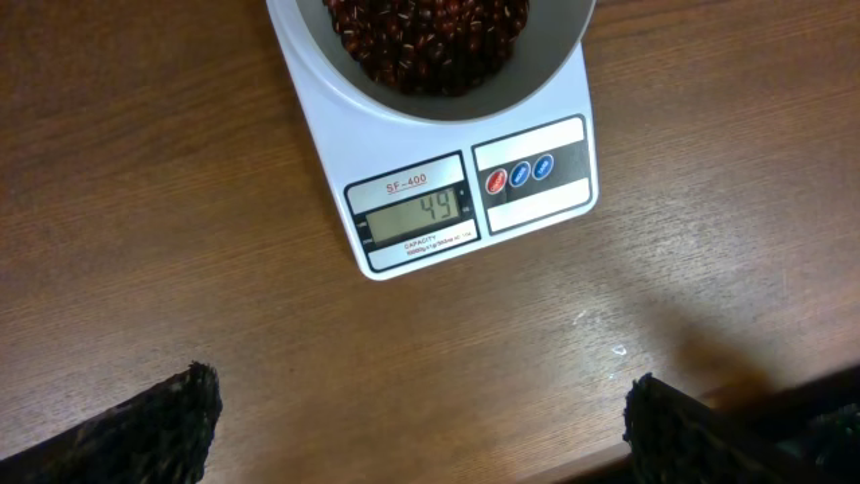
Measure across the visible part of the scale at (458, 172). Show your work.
Actual size ~ 15.6 cm
Opposite edges: (315, 140), (593, 134)
Apparent size = sqrt((593 - 315)**2 + (140 - 134)**2) = 278 px
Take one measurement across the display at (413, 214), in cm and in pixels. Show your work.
Actual size ~ 5.2 cm
Opposite edges: (369, 229), (456, 201)
Apparent size = sqrt((456 - 369)**2 + (229 - 201)**2) = 91 px
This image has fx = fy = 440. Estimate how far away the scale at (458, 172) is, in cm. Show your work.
Distance = focal length * actual size / apparent size = 440 * 15.6 / 278 = 24.7 cm
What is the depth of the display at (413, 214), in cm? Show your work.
Distance = focal length * actual size / apparent size = 440 * 5.2 / 91 = 25.1 cm
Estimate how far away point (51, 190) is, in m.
0.23
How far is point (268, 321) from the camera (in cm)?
27.0
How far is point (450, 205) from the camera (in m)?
0.25
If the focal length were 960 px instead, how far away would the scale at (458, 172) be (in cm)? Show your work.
Distance = focal length * actual size / apparent size = 960 * 15.6 / 278 = 53.9 cm
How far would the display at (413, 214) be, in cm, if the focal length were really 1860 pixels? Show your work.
Distance = focal length * actual size / apparent size = 1860 * 5.2 / 91 = 106.3 cm
